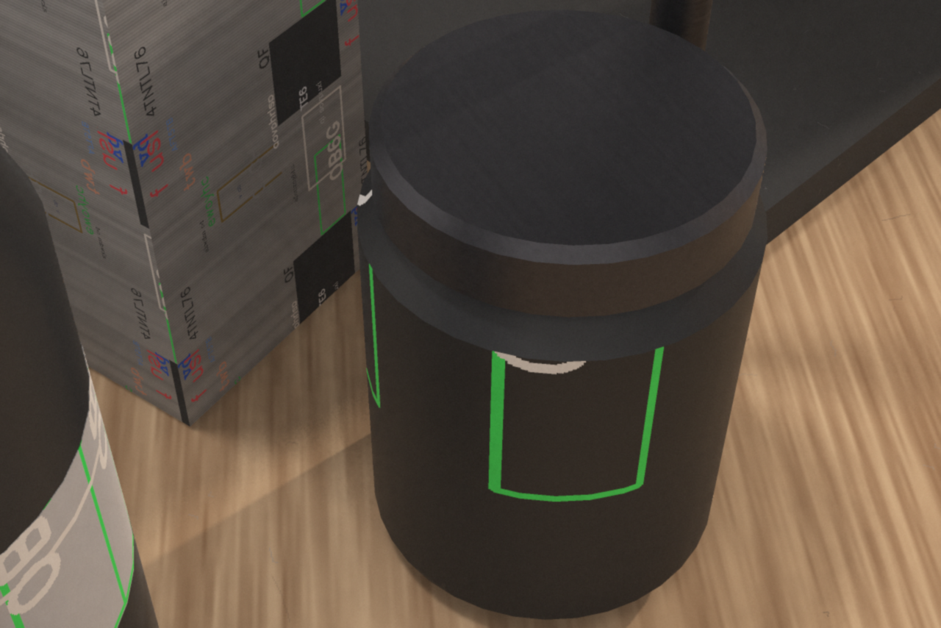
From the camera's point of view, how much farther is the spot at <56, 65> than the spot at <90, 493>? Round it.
3 inches.

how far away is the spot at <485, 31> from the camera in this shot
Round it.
10 inches.

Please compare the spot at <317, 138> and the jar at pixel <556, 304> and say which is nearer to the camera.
The jar at pixel <556, 304>.

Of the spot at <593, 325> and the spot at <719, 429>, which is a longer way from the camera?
The spot at <719, 429>.

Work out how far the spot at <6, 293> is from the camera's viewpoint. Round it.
6 inches.

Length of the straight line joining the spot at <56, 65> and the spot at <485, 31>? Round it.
3 inches.

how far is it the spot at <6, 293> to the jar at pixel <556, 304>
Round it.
4 inches.

